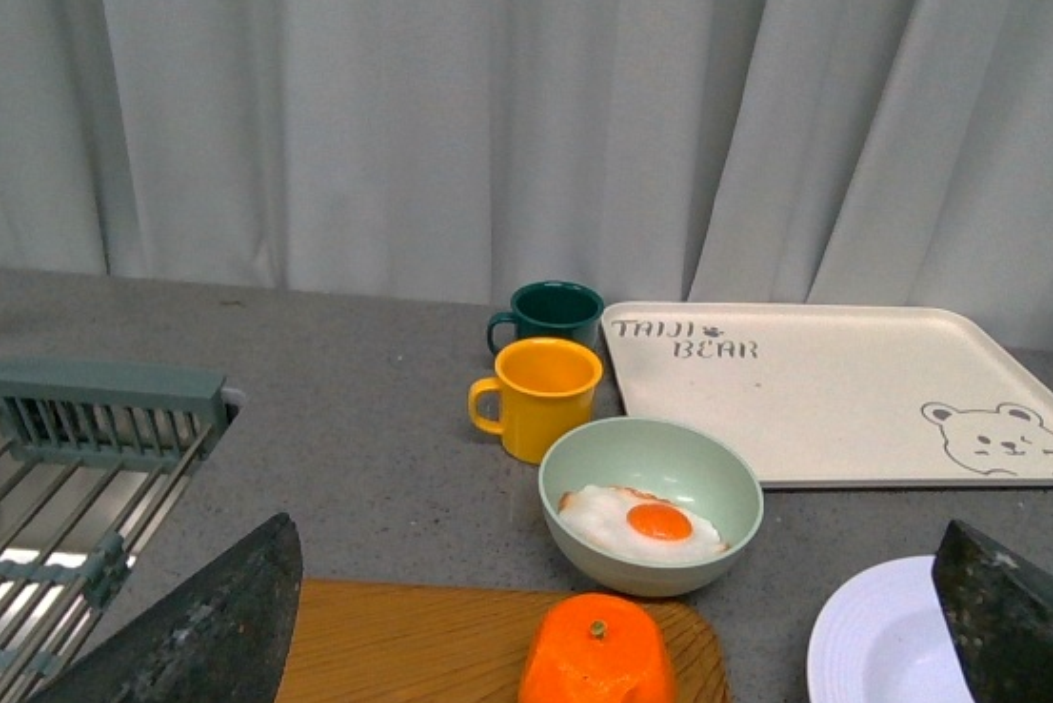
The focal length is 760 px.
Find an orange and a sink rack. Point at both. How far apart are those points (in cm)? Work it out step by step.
Orange: pixel (595, 692), depth ≈ 32.7 cm
Sink rack: pixel (79, 454), depth ≈ 64.8 cm
Gap across the image ≈ 42.8 cm
Depth gap = 64.8 − 32.7 = 32.1 cm
Total distance = √(gap across the image² + depth gap²) = √(42.8² + 32.1²) = 53.5 cm
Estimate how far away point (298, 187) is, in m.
0.719
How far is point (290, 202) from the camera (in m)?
0.729
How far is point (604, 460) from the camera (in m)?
0.509
